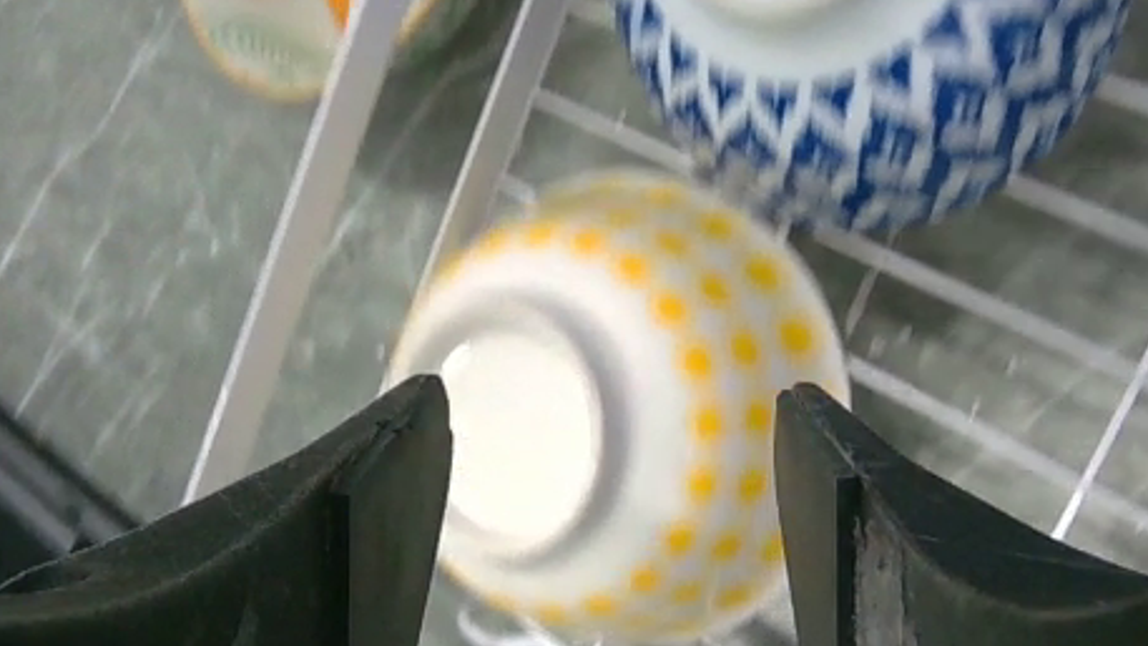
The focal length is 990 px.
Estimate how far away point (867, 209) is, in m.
0.20
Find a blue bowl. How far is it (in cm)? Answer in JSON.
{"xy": [877, 106], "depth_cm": 18.5}
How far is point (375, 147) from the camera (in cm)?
35.1
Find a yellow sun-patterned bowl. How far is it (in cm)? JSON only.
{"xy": [616, 340], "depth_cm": 20.0}
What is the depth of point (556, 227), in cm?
22.0
